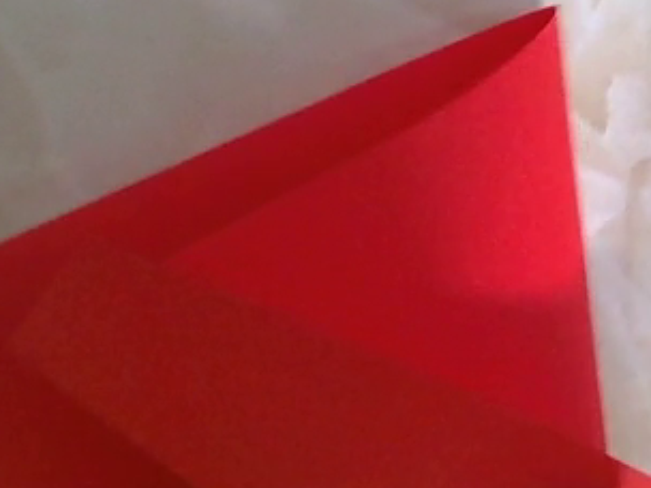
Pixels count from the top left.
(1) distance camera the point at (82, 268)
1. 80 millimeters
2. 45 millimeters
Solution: 1
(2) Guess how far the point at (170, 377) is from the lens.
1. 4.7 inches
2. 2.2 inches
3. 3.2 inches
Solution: 3
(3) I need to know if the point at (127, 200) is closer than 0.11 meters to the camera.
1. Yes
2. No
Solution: 1
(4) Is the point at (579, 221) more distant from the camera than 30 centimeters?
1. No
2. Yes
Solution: 1
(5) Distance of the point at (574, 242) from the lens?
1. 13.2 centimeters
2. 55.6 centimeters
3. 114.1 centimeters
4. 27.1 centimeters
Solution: 1
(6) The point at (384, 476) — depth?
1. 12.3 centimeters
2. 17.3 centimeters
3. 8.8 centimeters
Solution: 3
